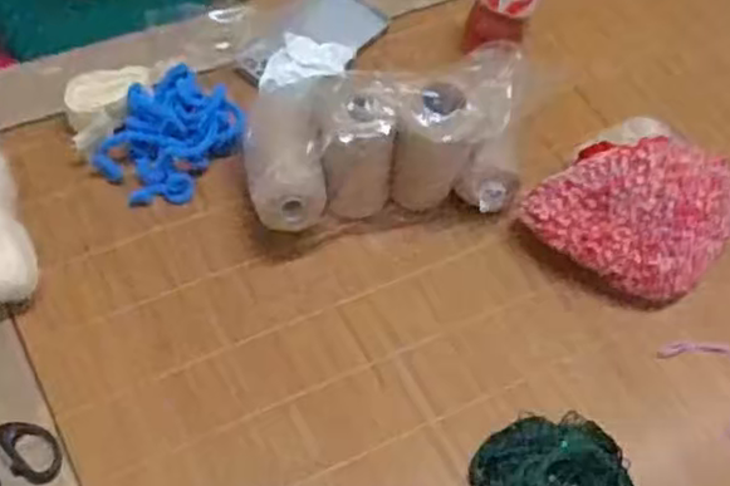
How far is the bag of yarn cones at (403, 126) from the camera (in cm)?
66.3
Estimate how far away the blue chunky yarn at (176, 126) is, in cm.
69.0
